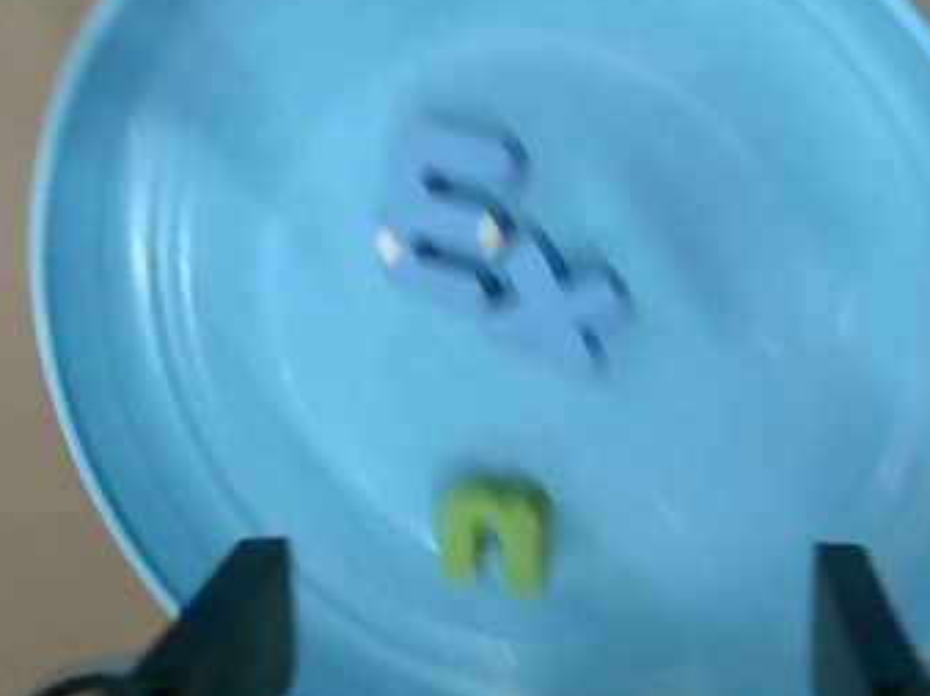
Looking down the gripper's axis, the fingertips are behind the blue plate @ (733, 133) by 42 millimetres.
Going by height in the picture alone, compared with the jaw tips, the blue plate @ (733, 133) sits higher.
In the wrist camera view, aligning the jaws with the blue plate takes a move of 32 millimetres to the right and 74 millimetres up.
